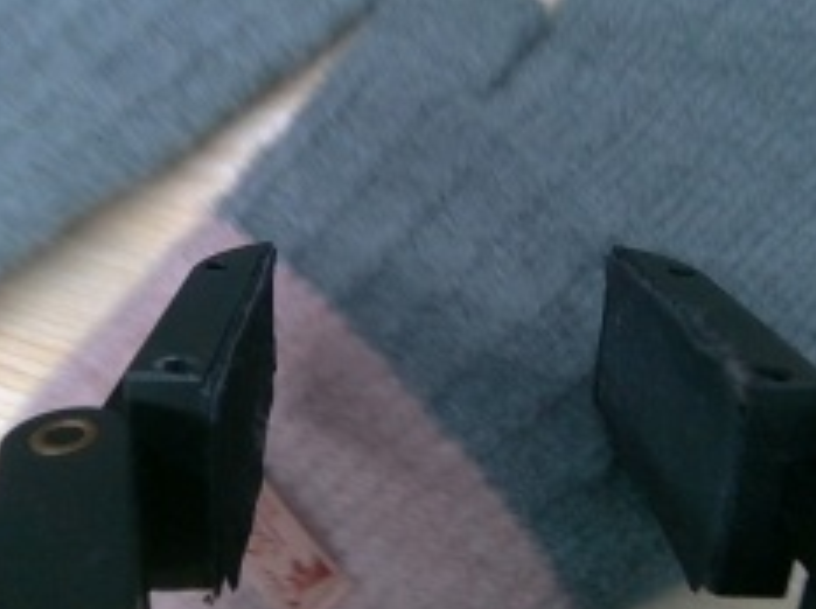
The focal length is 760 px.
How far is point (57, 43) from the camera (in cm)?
14.5
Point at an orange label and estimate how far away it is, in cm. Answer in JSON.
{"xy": [295, 575], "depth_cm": 10.5}
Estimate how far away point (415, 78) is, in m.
0.131
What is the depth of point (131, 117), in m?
0.138
